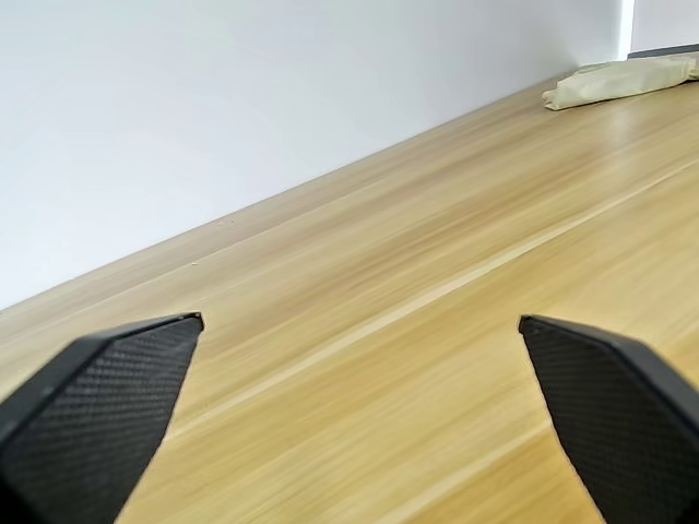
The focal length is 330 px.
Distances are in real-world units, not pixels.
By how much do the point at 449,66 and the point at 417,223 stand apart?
1.452 feet

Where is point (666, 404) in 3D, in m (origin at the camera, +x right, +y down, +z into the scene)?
(0.048, 0.018, 0.050)

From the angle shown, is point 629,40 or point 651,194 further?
point 629,40

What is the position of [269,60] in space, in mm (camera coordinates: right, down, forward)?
(-130, -341, 506)

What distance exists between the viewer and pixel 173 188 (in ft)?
1.746

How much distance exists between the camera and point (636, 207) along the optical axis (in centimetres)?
26.9

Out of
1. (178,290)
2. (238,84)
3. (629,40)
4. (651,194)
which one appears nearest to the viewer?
(651,194)

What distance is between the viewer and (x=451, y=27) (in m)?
0.582

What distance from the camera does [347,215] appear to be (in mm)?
433

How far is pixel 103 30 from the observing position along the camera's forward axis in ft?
1.379

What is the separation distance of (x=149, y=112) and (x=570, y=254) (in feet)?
1.837

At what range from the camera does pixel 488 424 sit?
0.159 m

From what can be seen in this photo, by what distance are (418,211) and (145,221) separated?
44.1cm

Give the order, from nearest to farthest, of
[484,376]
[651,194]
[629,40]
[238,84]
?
1. [484,376]
2. [651,194]
3. [238,84]
4. [629,40]

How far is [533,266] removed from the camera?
0.799 ft

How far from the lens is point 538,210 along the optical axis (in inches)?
12.05

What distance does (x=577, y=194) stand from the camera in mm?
310

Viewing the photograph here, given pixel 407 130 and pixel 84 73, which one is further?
pixel 407 130

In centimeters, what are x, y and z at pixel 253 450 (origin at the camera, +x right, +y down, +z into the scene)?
(-5.5, 9.0, 18.0)

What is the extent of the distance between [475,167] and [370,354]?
0.333 m

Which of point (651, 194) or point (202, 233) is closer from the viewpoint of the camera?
point (651, 194)

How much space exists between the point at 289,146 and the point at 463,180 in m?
0.317

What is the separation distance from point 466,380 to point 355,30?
579mm
